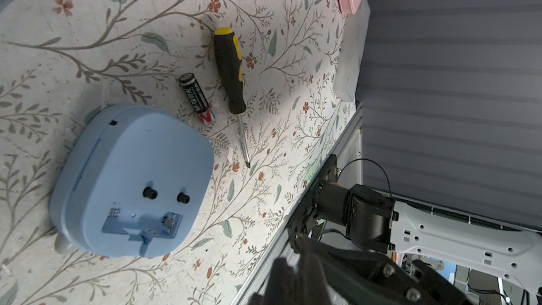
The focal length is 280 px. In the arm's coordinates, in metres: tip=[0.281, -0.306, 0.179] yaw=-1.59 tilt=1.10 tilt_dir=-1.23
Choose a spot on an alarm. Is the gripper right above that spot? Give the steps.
Alarm: pixel (135, 179)
Going straight down, the gripper lands at: (96, 195)
Gap right in the image ≈ 0.023 m
Gap up in the image ≈ 0.001 m
Image right, in the arm's axes = (cos(yaw), sin(yaw)) = (cos(-1.59), sin(-1.59)) = (-0.019, -1.000)
Image up, in the arm's axes = (-sin(yaw), cos(yaw)) = (1.000, -0.019)
Move = gap right × image right + gap up × image up = 0.023 × (-0.019, -1.000) + 0.001 × (1.000, -0.019) = (0.001, -0.023) m
Goal = tip + move = (0.281, -0.306) + (0.001, -0.023) = (0.282, -0.329) m
Distance to move = √(0.001² + (-0.023)²) = 0.023 m
Lined up (within 0.02 m)? 0.023 ≥ 0.02, so no
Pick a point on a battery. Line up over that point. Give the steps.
Battery: pixel (196, 98)
Going straight down, the gripper lands at: (96, 195)
Gap right in the image ≈ 0.096 m
Gap up in the image ≈ 0.041 m
Image right, in the arm's axes = (cos(yaw), sin(yaw)) = (cos(-1.59), sin(-1.59)) = (-0.019, -1.000)
Image up, in the arm's axes = (-sin(yaw), cos(yaw)) = (1.000, -0.019)
Move = gap right × image right + gap up × image up = 0.096 × (-0.019, -1.000) + 0.041 × (1.000, -0.019) = (0.039, -0.097) m
Goal = tip + move = (0.281, -0.306) + (0.039, -0.097) = (0.320, -0.403) m
Distance to move = √(0.039² + (-0.097)²) = 0.105 m
Lined up before the move (within 0.02 m)? 0.105 ≥ 0.02, so no
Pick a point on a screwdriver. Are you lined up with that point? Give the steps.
Screwdriver: pixel (230, 76)
Going straight down, the gripper lands at: (96, 195)
Gap right in the image ≈ 0.131 m
Gap up in the image ≈ 0.059 m
Image right, in the arm's axes = (cos(yaw), sin(yaw)) = (cos(-1.59), sin(-1.59)) = (-0.019, -1.000)
Image up, in the arm's axes = (-sin(yaw), cos(yaw)) = (1.000, -0.019)
Move = gap right × image right + gap up × image up = 0.131 × (-0.019, -1.000) + 0.059 × (1.000, -0.019) = (0.057, -0.132) m
Goal = tip + move = (0.281, -0.306) + (0.057, -0.132) = (0.338, -0.438) m
Distance to move = √(0.057² + (-0.132)²) = 0.144 m
Lined up (within 0.02 m)? 0.144 ≥ 0.02, so no
